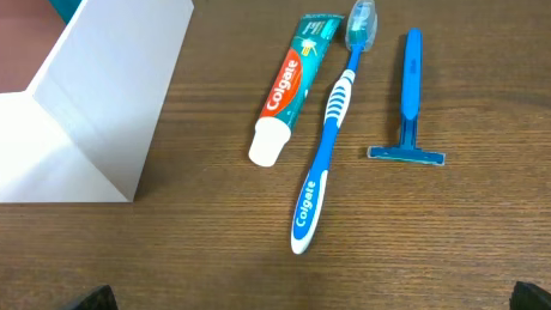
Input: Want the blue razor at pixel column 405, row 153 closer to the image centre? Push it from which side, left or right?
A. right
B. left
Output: A
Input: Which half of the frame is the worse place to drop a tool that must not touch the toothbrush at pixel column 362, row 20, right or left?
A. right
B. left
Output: A
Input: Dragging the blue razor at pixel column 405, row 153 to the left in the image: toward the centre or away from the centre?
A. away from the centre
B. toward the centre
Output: B
